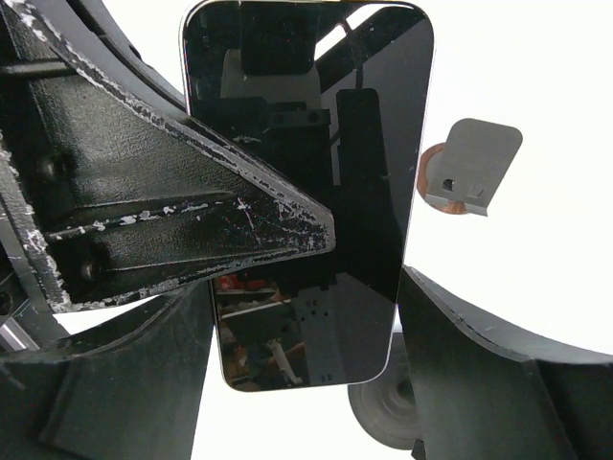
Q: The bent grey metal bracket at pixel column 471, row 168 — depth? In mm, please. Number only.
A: 385
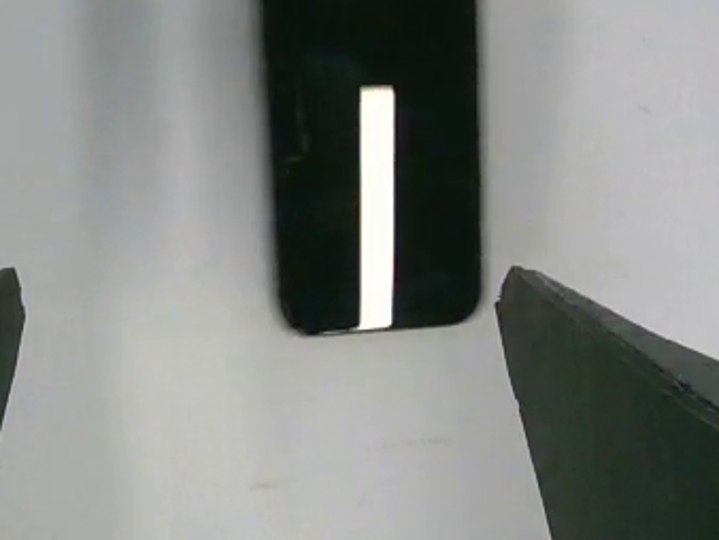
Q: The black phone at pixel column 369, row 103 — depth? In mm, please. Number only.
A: 273
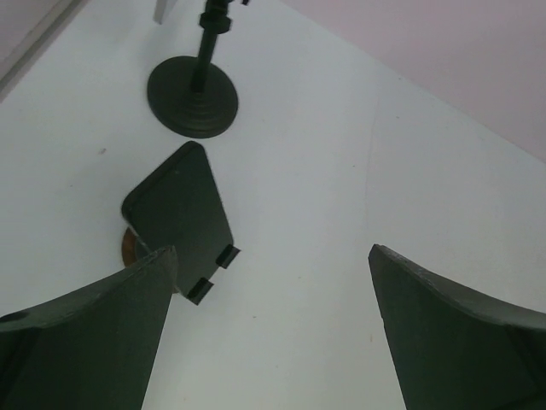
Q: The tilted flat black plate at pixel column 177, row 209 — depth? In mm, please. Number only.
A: 239
